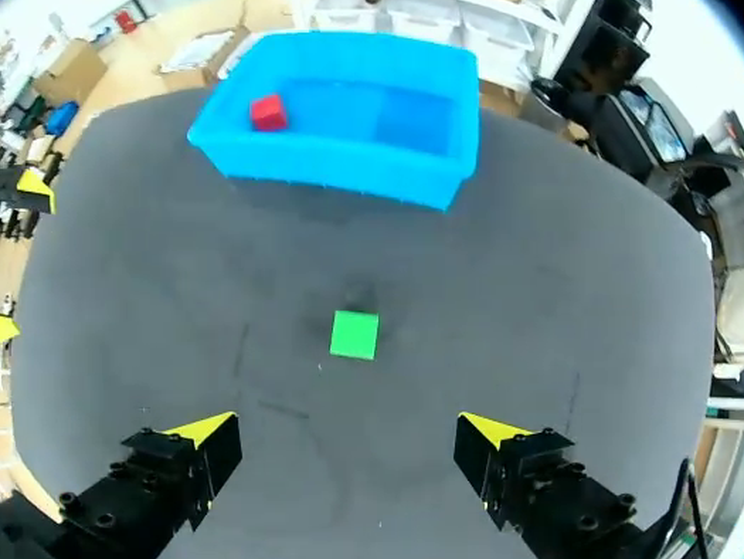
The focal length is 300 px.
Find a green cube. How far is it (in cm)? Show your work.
Location: (356, 335)
Edges: (351, 358), (357, 312)
Size in pixels = √((357 − 351)² + (358 − 312)²) = 46 px
Actual size ≈ 3.1 cm
Distance = focal length × actual size / size in pixels = 300 × 3.1 / 46 = 20.2 cm
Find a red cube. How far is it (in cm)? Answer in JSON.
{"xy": [267, 112], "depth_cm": 22.7}
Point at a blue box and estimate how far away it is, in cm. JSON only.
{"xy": [336, 180], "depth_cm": 23.2}
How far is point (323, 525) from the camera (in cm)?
20.7
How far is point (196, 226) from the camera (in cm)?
24.5
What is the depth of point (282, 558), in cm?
20.3
